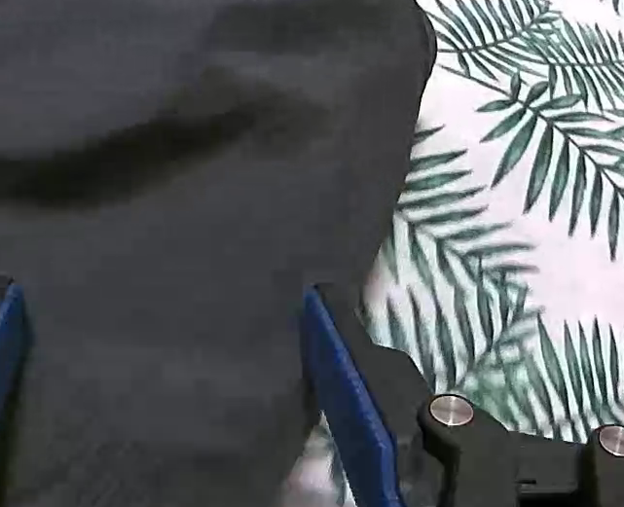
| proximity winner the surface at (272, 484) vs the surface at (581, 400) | surface at (272, 484) |
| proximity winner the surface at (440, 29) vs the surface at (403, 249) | surface at (403, 249) |
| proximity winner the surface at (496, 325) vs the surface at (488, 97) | surface at (496, 325) |
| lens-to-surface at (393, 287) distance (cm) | 21 |
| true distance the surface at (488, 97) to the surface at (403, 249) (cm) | 10 |
